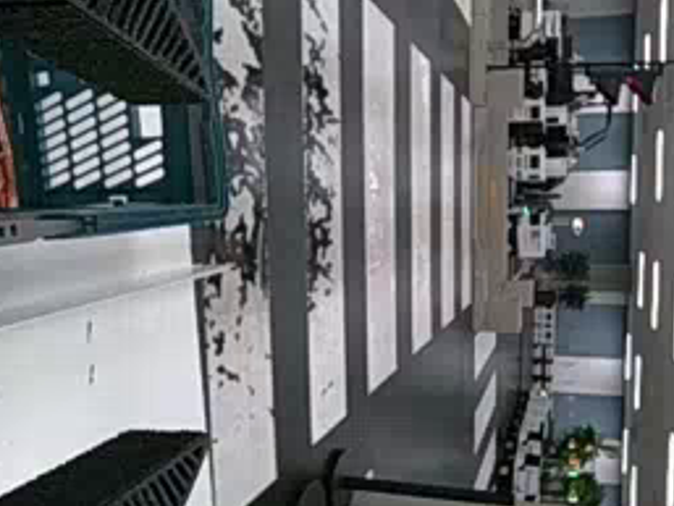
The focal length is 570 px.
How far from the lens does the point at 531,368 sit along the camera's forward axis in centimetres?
1333.8

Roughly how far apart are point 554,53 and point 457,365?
5.212m

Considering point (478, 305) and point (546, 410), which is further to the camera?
point (546, 410)

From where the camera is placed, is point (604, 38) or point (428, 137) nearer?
point (428, 137)

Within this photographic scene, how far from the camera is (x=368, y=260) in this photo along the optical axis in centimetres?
323.9

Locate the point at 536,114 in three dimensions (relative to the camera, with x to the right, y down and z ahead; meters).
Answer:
(3.115, -2.178, 8.568)

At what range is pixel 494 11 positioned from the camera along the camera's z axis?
6.561 m

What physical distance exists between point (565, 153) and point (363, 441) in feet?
24.940

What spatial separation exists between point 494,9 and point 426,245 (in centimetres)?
373.2

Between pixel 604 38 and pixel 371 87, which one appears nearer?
pixel 371 87

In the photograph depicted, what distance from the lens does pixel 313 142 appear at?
102.16 inches

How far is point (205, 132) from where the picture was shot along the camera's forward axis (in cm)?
38.3

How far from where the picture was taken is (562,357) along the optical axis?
42.990 ft

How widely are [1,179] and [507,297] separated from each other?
6.670m

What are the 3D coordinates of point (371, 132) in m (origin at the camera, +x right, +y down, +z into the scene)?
(0.206, -0.689, 3.275)

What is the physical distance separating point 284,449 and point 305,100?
4.844ft

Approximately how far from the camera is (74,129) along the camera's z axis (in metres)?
0.429

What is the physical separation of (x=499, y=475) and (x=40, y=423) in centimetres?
882.0

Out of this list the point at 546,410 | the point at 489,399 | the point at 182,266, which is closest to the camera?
the point at 182,266

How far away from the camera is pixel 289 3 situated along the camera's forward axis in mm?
2379

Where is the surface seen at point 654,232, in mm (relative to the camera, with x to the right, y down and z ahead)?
(5763, -391, 9612)

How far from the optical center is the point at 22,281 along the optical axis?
1.473ft

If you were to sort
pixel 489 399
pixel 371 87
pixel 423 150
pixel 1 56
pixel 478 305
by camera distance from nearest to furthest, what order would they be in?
pixel 1 56
pixel 371 87
pixel 423 150
pixel 478 305
pixel 489 399
